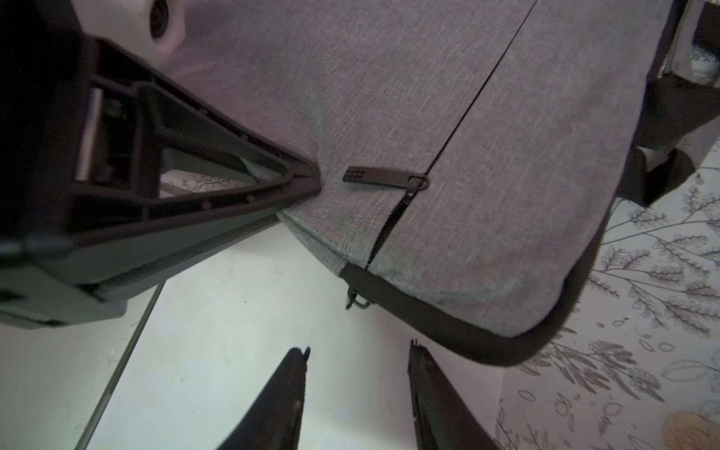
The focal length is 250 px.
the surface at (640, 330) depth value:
13.5cm.
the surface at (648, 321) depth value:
13.6cm.
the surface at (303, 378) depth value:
8.3cm.
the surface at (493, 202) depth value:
9.2cm.
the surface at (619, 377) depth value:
13.1cm.
